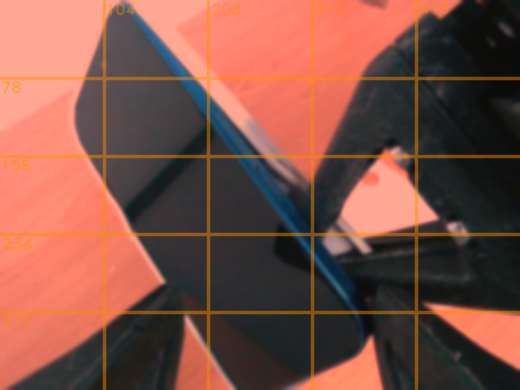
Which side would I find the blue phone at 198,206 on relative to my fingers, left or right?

Hmm, left.

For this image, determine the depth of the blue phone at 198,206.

I'd estimate 0.124 meters.

